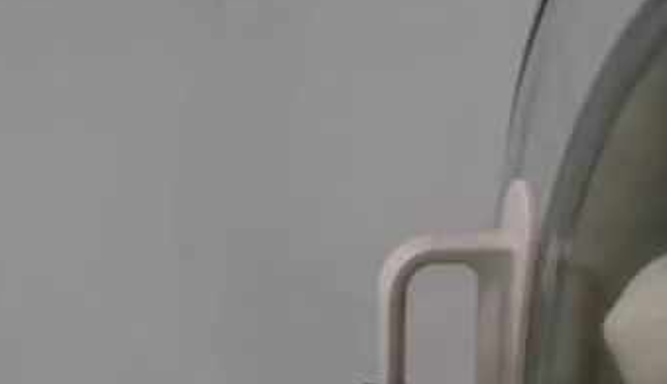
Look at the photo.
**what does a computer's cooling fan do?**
It moves air over hot parts like the processor to keep them from overheating.

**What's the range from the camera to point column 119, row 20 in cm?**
54.3

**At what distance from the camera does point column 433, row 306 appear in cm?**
54.9

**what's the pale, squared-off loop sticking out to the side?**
It's a handle, probably plastic.

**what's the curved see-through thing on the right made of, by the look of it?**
It looks like clear glass or plastic.

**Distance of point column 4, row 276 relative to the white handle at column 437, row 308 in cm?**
38.0

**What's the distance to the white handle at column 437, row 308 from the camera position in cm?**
54.9

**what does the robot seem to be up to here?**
It's hard to tell from this one frame, but the camera is close to a clear, curved object with a handle, so it may be about to handle it.

